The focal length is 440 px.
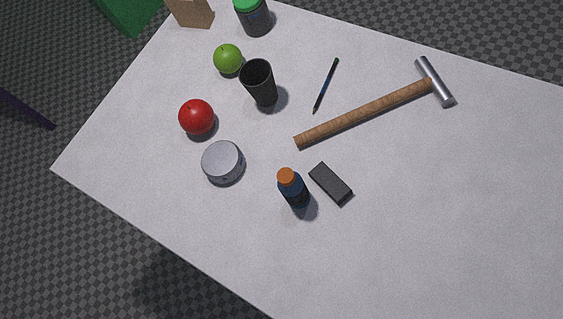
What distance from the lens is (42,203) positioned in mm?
2132

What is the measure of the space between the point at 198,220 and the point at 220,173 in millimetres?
103

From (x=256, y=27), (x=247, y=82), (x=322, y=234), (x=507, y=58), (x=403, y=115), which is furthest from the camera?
(x=507, y=58)

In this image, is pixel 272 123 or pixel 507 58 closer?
pixel 272 123

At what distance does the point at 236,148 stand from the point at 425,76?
1.295ft

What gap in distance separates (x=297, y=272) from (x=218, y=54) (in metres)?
0.49

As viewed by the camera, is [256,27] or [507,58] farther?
[507,58]

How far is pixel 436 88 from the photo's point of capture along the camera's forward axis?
0.83 m

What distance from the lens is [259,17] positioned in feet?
3.19

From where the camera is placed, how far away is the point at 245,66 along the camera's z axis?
0.88m

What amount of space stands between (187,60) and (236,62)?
157 millimetres

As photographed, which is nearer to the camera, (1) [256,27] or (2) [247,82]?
(2) [247,82]

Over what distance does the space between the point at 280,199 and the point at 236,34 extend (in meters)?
0.44

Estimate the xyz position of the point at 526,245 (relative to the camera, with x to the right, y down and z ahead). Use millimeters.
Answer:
(392, 138, 701)

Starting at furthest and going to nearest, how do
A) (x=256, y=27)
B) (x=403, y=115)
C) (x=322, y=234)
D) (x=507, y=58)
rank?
(x=507, y=58) → (x=256, y=27) → (x=403, y=115) → (x=322, y=234)

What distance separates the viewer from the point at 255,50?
3.315 feet

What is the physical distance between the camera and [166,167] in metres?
0.93

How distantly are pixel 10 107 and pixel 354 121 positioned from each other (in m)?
2.34

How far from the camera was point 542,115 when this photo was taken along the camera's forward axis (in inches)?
30.82

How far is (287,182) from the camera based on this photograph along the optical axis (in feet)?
2.39

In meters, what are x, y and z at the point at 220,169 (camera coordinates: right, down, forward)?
(-0.120, 0.019, 0.859)

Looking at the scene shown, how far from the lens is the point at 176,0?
1006 mm

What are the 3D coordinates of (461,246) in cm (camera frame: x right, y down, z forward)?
(29.7, 14.4, 72.4)
